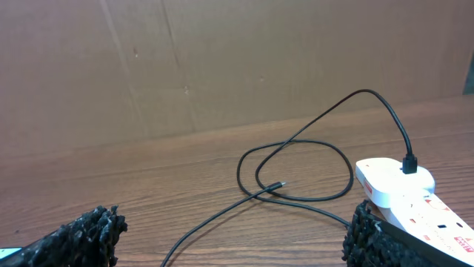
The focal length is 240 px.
- Do we move right or left to line up with the connector at pixel (410, 160)?
1: left 2: right
- 2
- left or right for the white elongated plastic power strip at pixel (401, 192)
1: left 2: right
- 2
- how much further forward from fingertips to the white elongated plastic power strip at pixel (401, 192)
1: 52 millimetres 2: 102 millimetres 3: 72 millimetres 4: 143 millimetres
- 4
